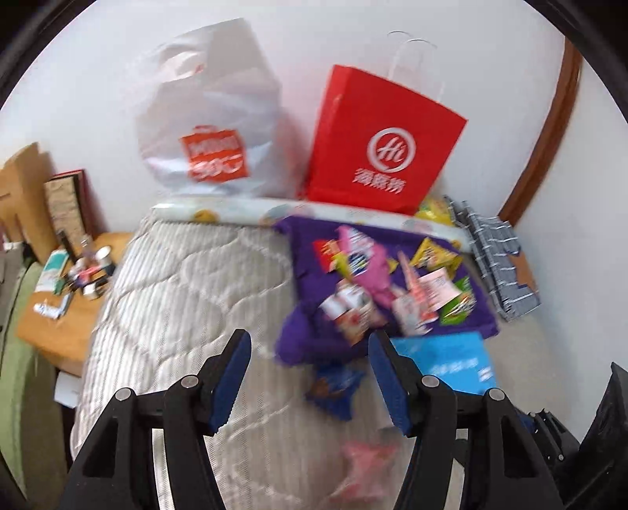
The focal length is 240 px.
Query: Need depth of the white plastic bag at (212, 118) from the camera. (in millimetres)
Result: 243 millimetres from the camera.
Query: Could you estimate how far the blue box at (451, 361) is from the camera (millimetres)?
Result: Close to 216 millimetres.
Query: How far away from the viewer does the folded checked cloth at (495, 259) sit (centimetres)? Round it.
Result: 41 centimetres or so.
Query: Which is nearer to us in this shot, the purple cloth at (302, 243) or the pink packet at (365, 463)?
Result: The pink packet is the nearer one.
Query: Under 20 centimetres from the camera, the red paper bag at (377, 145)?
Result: No
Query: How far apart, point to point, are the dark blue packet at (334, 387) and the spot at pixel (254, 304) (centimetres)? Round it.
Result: That's roughly 13 centimetres.
